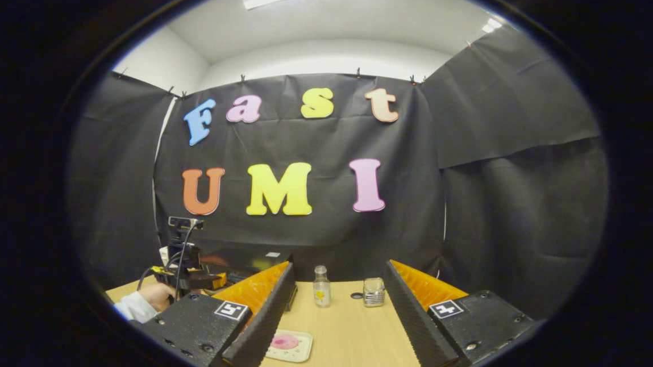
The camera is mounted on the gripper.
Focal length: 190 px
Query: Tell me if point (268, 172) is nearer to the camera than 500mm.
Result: No.
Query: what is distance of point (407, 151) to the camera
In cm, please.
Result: 93.8cm.
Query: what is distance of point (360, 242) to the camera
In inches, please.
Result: 33.4in.
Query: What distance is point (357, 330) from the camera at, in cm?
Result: 35.9cm.
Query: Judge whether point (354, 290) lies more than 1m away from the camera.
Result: No.
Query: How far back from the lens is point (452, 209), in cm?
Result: 77.0cm.
